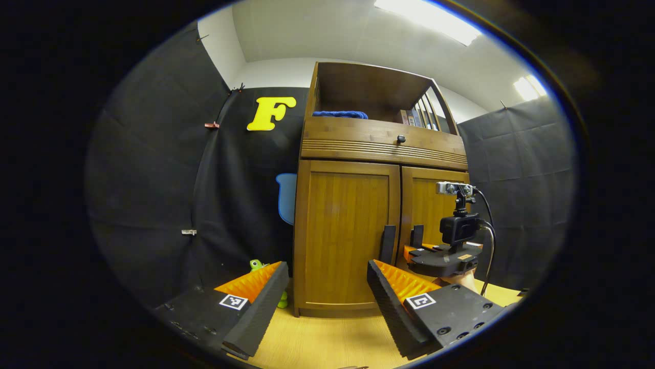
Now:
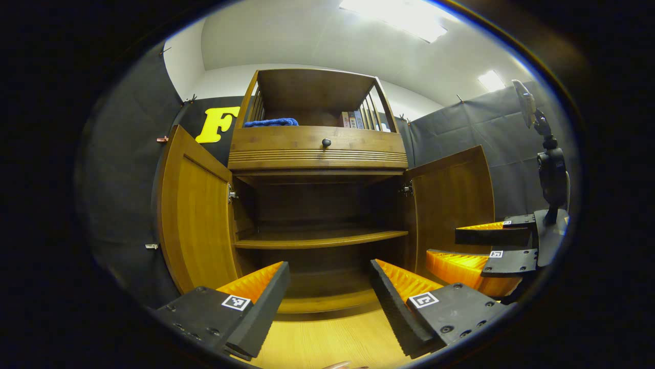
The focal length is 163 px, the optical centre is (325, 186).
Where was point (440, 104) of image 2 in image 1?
[485, 108]
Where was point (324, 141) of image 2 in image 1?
[399, 137]
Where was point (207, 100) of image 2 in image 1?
[256, 90]
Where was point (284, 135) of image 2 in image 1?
[358, 127]
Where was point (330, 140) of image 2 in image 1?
[404, 137]
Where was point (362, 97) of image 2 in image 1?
[417, 97]
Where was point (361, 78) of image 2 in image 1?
[418, 78]
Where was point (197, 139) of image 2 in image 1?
[249, 126]
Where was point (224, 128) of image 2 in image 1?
[278, 117]
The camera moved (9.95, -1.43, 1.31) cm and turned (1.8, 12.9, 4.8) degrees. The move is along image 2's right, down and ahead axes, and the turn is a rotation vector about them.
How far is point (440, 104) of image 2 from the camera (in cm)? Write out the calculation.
Match in image 1: (485, 108)
Lens distortion: too large to triangulate
Depth ~ 200.0 cm
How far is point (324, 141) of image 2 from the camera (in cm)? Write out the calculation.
Match in image 1: (399, 137)
Lens distortion: too large to triangulate
Depth ~ 45.0 cm
